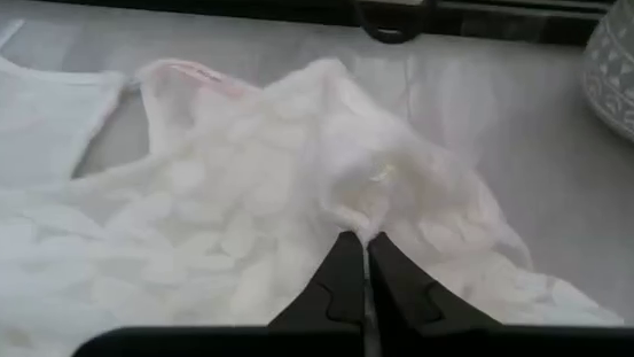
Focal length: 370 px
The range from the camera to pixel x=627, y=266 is 6 in.
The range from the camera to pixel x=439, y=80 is 9 in.
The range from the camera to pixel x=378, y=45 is 9 in.
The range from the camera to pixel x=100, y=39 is 10 in.
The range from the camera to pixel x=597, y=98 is 7 in.
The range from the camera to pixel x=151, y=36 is 10 in.
